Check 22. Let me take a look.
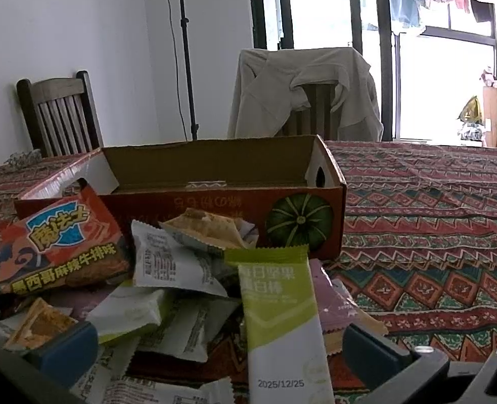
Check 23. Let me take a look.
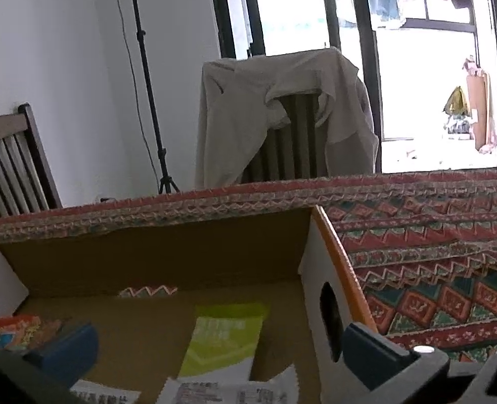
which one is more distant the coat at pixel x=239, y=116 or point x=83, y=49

point x=83, y=49

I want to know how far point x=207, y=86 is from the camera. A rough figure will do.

around 111 centimeters

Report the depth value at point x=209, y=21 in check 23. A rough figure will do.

around 174 centimeters

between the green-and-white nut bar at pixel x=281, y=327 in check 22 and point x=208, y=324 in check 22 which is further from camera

point x=208, y=324 in check 22

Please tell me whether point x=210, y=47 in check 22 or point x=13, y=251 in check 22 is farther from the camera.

point x=210, y=47 in check 22

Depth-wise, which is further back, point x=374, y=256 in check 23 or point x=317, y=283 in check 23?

point x=374, y=256 in check 23

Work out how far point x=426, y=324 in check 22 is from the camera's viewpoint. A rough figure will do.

around 24 centimeters

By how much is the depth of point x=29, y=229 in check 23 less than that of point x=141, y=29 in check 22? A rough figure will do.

128 centimeters

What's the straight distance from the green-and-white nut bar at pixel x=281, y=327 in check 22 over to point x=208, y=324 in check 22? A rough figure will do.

around 6 centimeters

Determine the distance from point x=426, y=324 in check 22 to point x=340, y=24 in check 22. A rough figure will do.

around 215 centimeters

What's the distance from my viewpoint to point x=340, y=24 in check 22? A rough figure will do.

around 202 centimeters

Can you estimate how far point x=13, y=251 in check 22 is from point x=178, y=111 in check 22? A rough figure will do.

around 190 centimeters

